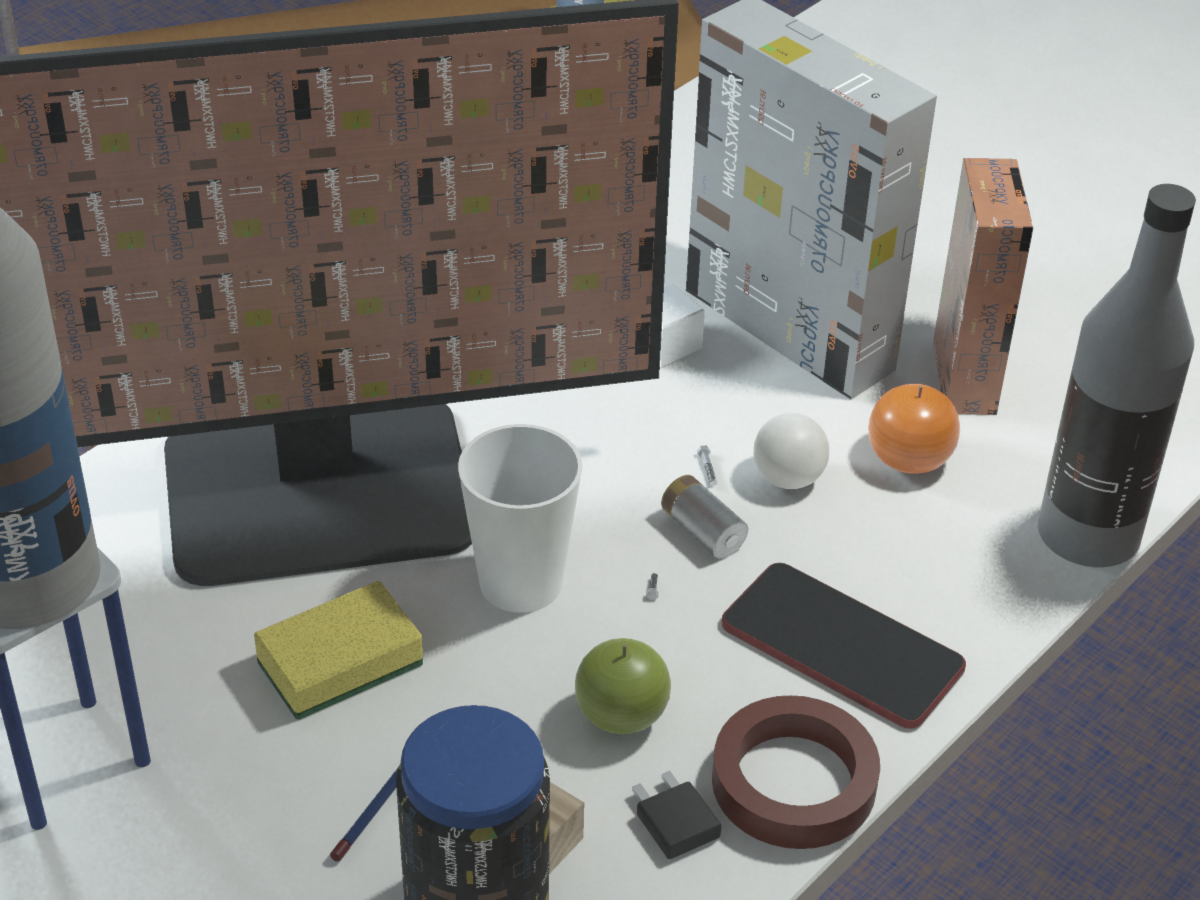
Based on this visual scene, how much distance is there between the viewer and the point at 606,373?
1553mm

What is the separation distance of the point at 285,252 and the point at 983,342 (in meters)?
0.538

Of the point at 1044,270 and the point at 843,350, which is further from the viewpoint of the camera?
the point at 1044,270

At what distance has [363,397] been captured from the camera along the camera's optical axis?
152.1cm

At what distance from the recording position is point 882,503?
1583mm

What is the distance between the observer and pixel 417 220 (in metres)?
1.426

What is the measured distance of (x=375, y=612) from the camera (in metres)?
1.449

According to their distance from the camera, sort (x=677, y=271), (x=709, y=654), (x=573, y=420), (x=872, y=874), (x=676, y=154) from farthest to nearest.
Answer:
(x=872, y=874), (x=676, y=154), (x=677, y=271), (x=573, y=420), (x=709, y=654)

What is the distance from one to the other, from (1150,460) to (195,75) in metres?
0.695

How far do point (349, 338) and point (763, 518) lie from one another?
33.4cm

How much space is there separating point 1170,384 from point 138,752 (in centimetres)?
72.5

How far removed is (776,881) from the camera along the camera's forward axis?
132.9 cm

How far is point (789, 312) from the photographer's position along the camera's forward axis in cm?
167.5

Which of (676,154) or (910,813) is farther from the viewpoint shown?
(910,813)

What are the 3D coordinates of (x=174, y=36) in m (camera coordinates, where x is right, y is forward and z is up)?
(-0.496, 2.475, 0.482)

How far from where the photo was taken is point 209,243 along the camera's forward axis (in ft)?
4.608

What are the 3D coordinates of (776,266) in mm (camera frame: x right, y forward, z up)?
(138, 1660, 144)
